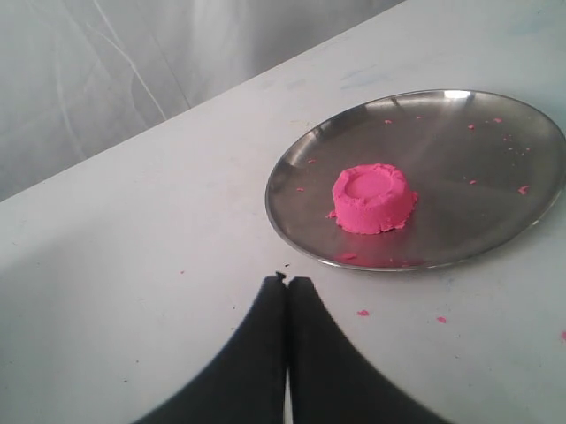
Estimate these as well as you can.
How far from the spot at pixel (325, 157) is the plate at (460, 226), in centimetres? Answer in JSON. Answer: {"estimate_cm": 17}
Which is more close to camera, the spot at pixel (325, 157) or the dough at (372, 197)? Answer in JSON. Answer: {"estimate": "dough at (372, 197)"}
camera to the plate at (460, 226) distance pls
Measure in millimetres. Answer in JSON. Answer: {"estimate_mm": 331}
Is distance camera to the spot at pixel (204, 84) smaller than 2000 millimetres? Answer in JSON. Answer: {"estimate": true}
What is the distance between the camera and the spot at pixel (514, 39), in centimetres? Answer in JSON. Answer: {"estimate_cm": 55}
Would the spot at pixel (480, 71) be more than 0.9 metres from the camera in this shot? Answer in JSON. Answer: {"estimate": false}
